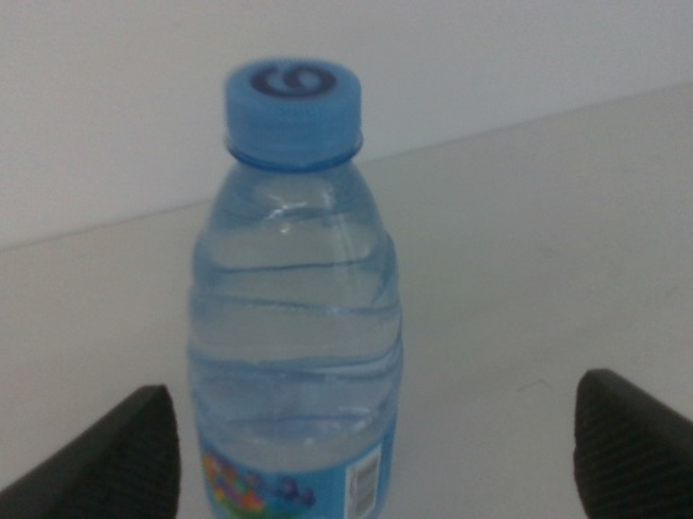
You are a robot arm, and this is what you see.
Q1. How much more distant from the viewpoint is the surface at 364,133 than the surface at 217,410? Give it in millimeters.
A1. 273mm.

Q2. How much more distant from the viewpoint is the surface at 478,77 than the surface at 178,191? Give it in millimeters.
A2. 74mm.

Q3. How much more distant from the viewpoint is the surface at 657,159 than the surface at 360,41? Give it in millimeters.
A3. 120mm.

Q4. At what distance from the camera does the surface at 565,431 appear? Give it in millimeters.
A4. 296mm.

